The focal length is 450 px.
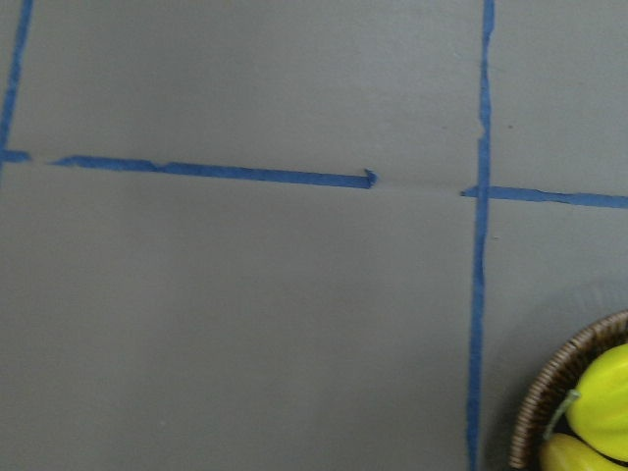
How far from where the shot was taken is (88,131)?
14.75 inches

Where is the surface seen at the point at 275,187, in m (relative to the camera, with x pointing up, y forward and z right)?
(0.038, 0.370, -0.033)

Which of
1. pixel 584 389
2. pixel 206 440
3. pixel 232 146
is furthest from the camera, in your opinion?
pixel 232 146

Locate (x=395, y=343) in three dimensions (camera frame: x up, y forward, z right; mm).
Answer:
(-86, 354, 63)

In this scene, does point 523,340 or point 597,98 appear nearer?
point 523,340

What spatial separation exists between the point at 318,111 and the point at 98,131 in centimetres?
18.3

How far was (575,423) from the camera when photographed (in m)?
0.300

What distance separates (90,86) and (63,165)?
0.231 ft

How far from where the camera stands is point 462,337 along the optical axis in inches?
13.98

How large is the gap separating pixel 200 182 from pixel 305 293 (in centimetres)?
12.5

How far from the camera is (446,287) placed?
36.0 cm

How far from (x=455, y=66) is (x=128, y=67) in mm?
278

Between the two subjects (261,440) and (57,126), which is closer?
(261,440)

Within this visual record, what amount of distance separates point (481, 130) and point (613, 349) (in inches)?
7.53

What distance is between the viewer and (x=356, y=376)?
350 millimetres

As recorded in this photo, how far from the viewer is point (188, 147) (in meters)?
0.374

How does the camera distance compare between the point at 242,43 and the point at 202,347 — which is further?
the point at 242,43

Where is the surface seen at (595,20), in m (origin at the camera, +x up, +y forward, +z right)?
(0.187, 0.394, 0.244)

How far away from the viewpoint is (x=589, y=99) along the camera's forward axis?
0.383m

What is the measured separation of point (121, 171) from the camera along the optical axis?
1.215ft

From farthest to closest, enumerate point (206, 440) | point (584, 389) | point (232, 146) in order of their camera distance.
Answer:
1. point (232, 146)
2. point (206, 440)
3. point (584, 389)

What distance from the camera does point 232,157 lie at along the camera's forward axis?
373mm

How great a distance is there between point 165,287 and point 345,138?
0.189m
